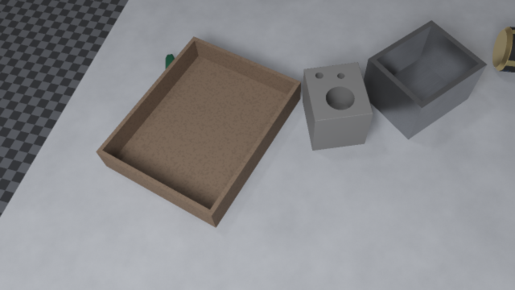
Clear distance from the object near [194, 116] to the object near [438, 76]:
75 millimeters
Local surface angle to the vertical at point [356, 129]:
0°
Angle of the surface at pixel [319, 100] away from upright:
90°
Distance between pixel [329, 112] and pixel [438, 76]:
179 millimeters
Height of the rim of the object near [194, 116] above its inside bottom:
29 millimeters
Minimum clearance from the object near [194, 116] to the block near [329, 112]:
4 millimeters
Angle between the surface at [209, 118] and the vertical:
90°
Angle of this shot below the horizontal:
60°
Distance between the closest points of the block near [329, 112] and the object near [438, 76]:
12 millimeters
